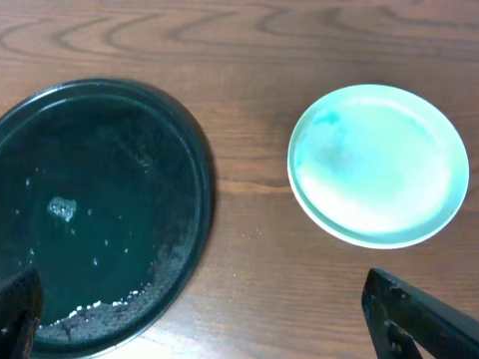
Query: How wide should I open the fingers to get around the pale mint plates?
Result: Around 18.5 centimetres, I'd say.
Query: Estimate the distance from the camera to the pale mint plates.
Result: 37.2 centimetres or so.
